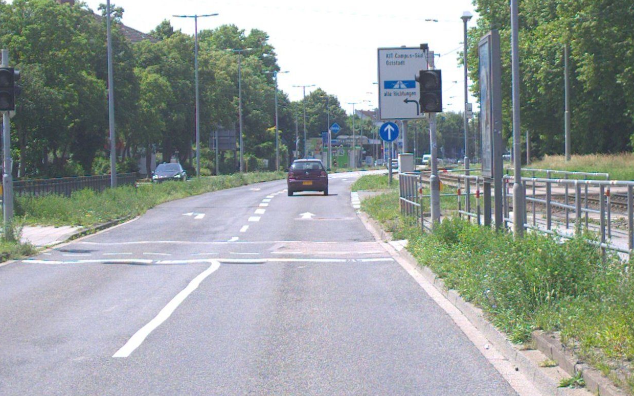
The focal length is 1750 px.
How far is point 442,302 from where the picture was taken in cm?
1774

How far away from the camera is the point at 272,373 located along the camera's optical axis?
1197cm

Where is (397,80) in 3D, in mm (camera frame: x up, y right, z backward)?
(3395, 2332, -50785)

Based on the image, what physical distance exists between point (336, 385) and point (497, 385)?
3.44ft

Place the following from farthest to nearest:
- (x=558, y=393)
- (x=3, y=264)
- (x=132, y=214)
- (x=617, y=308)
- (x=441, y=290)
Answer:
(x=132, y=214), (x=3, y=264), (x=441, y=290), (x=617, y=308), (x=558, y=393)

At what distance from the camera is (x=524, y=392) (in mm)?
11092

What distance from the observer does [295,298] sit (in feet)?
60.2

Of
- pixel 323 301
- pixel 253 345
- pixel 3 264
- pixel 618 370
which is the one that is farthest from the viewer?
pixel 3 264

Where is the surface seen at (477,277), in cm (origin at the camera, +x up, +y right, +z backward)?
(-81, 164, -1791)

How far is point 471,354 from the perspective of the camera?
13.4 metres

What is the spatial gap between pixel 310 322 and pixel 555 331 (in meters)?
3.63

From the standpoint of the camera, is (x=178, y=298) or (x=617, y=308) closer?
(x=617, y=308)

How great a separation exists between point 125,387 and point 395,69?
3994 cm

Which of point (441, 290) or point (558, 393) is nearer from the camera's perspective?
point (558, 393)

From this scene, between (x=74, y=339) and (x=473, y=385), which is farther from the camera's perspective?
(x=74, y=339)

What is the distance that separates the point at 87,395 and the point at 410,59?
132 feet

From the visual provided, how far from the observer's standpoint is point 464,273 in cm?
1939

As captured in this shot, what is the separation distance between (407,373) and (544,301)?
6.20 feet

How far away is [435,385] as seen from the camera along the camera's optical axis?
1143 cm

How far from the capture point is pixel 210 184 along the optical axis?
7749 cm

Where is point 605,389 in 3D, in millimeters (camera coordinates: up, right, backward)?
(-1086, 1652, -10016)

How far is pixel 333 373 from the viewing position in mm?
12174

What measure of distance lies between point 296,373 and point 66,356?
7.24 ft
